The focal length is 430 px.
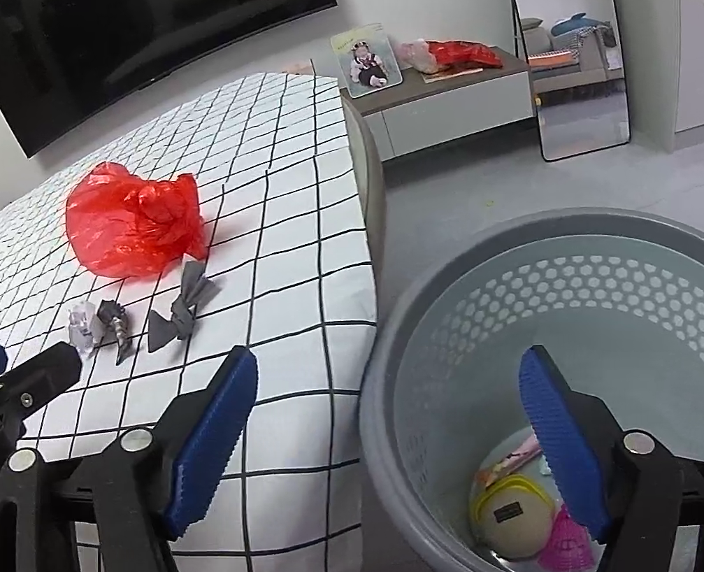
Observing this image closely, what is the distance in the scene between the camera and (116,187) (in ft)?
0.939

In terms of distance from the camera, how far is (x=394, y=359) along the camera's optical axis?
0.780 ft

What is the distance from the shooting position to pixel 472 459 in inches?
15.63

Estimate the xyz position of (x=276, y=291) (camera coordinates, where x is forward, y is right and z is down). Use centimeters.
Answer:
(26.2, -4.6, 0.4)

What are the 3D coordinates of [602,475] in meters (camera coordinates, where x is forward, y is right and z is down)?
(0.063, 0.045, 0.036)

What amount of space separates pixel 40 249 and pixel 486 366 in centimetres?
57.6

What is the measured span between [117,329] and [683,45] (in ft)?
5.466

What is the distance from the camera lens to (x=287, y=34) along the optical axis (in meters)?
1.301

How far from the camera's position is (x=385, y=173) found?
5.443ft

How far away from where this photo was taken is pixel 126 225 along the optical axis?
0.310 m

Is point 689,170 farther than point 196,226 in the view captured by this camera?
Yes

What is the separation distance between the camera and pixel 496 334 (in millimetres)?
328

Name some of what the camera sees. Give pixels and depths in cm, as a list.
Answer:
- low cabinet (456, 105): 130.6 cm
- black TV (149, 0): 109.3 cm
- grey perforated basket (589, 266): 28.7 cm
- yellow-rimmed mask (512, 510): 32.5 cm

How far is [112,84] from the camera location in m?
1.272

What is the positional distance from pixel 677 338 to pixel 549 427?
0.870ft

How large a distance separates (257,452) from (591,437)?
156 millimetres

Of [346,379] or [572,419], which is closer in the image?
[572,419]

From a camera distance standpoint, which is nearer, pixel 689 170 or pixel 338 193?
pixel 338 193
